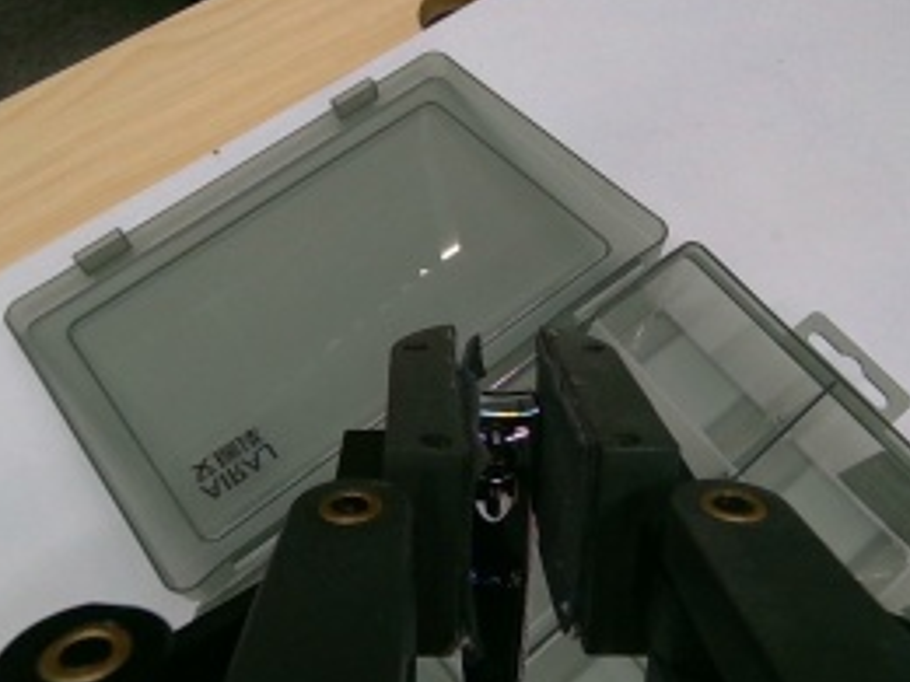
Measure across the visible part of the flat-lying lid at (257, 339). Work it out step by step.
Actual size ≈ 20.0 cm
Endpoints: (97, 461), (537, 127)
Size in the image = √((537 − 97)² + (461 − 127)²) = 552 px
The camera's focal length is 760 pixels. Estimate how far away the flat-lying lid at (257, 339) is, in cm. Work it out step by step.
Depth = focal length × actual size ÷ size in the image = 760 × 20.0 ÷ 552 = 27.5 cm
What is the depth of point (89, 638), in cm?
6.3
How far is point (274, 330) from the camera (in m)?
0.271
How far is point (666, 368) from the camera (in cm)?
27.7
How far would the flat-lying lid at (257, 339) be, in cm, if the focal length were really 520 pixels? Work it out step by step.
Depth = focal length × actual size ÷ size in the image = 520 × 20.0 ÷ 552 = 18.8 cm
